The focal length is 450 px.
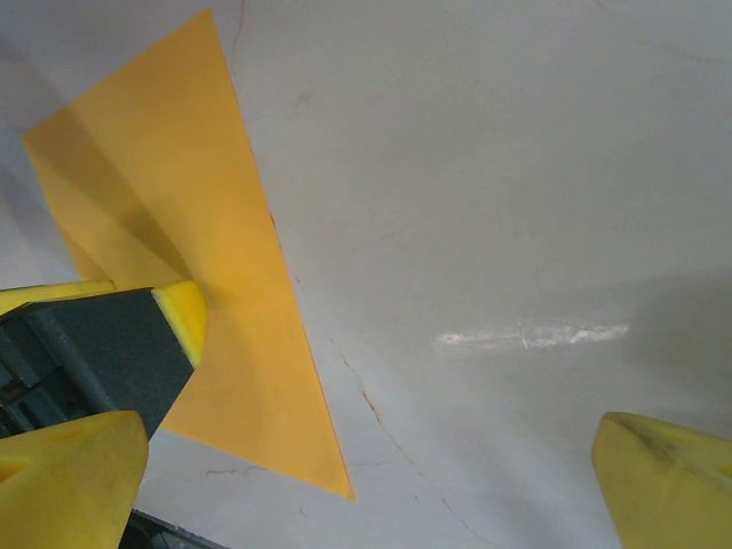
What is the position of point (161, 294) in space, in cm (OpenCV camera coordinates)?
(-7.5, 0.7, 16.5)

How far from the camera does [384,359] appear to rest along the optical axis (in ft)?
0.499

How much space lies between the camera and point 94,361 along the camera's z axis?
0.144 metres

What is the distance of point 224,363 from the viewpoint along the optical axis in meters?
0.215

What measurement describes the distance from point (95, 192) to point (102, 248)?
3.5 centimetres

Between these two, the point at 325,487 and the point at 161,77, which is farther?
the point at 325,487

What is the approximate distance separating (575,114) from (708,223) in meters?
0.033

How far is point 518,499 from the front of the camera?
14.0 centimetres

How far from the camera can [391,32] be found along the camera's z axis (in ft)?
0.359

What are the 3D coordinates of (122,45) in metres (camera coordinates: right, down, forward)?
(-0.094, -0.089, 0.173)

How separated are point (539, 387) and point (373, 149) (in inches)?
3.12

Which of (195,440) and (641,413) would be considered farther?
(195,440)

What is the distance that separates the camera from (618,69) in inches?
3.39

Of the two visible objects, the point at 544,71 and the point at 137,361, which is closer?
the point at 544,71

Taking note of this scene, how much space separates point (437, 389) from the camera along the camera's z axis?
0.143 meters

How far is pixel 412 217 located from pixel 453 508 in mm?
106

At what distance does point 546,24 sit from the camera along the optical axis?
90 millimetres

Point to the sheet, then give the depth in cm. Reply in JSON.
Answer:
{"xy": [246, 297], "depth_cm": 18.6}
